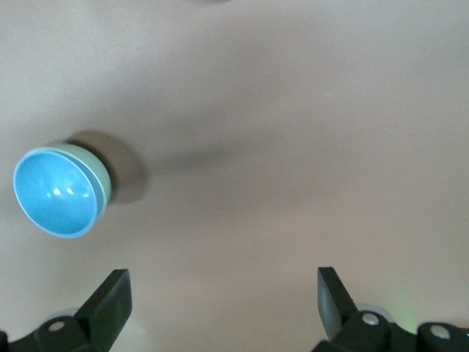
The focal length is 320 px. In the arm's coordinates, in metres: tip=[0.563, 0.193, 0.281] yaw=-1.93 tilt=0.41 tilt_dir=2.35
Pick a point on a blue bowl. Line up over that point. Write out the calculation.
Blue bowl: at (57, 195)
Where the gripper would land: (274, 101)
Gap right in the picture: about -0.337 m
Gap up in the picture: about -0.160 m
Picture right, in the arm's axes = (cos(yaw), sin(yaw)) = (cos(-1.93), sin(-1.93)) = (-0.352, -0.936)
Picture up, in the arm's axes = (-sin(yaw), cos(yaw)) = (0.936, -0.352)
Move = gap right * picture right + gap up * picture up = -0.337 * (-0.352, -0.936) + (-0.160) * (0.936, -0.352) = (-0.031, 0.372) m
New position = tip + move = (0.563, 0.193) + (-0.031, 0.372) = (0.532, 0.565) m
Distance to move = sqrt((-0.031)^2 + 0.372^2) = 0.373 m
Lined up to begin with (within 0.02 m)? 0.373 >= 0.02, so no
